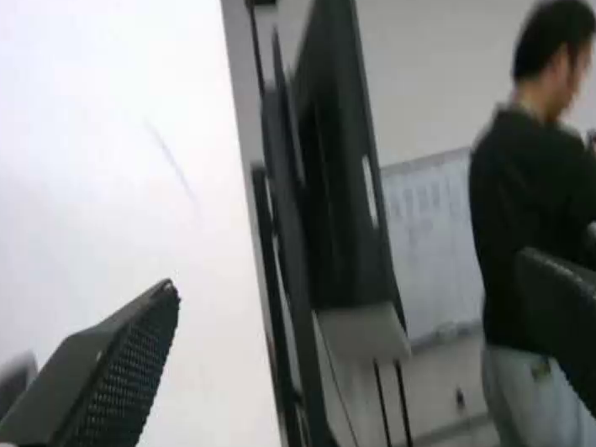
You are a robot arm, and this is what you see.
- Tell me the distance from the viewpoint to point 218,182. Give it in inches. Reply in plain English.
- The camera sees point 218,182 at a depth of 28.3 in.
- Distance of point 461,15 from the lens? Give it in inches. Reply in plain English.
- Point 461,15 appears at a camera distance of 116.2 in.
- Estimate the camera's range to point 175,91. Give it in inches. Reply in plain English.
- The estimated depth of point 175,91 from the camera is 28.5 in.
- Work out how far point 387,46 is from point 218,182. Give it in inches. Reply in plain English.
- In the real scene, point 387,46 and point 218,182 are separated by 95.6 in, point to point.
- Need depth of point 199,258 from the camera. Give it in inches. Reply in plain English.
- Point 199,258 has a depth from the camera of 27.5 in.
- What is the distance between point 407,228 and point 192,350, measured point to point? Give it in inches. Reply in plain English.
- distance from point 407,228 to point 192,350 is roughly 90.7 in
- is the camera less than 61 in away from point 192,350
(yes/no)
- Yes.
